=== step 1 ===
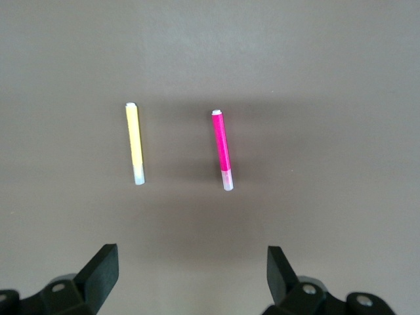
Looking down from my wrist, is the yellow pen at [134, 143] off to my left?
yes
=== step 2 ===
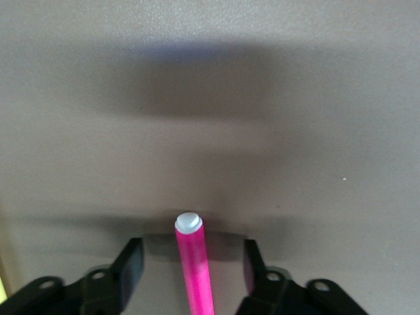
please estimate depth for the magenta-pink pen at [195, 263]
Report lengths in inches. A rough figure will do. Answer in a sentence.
From the look of it, the magenta-pink pen at [195, 263] is 6 inches from the camera.
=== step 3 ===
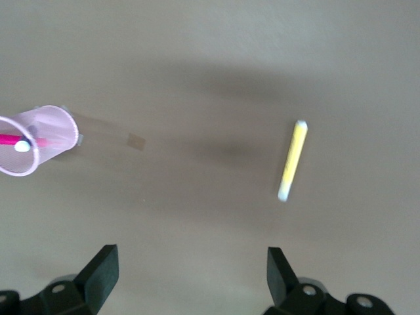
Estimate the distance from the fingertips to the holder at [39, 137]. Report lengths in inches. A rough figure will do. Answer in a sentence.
The separation between the fingertips and the holder at [39, 137] measures 12 inches.
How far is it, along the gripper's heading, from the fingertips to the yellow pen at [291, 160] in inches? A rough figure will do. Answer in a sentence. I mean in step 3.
Measured along the approach axis, the fingertips are short of the yellow pen at [291, 160] by 9 inches.
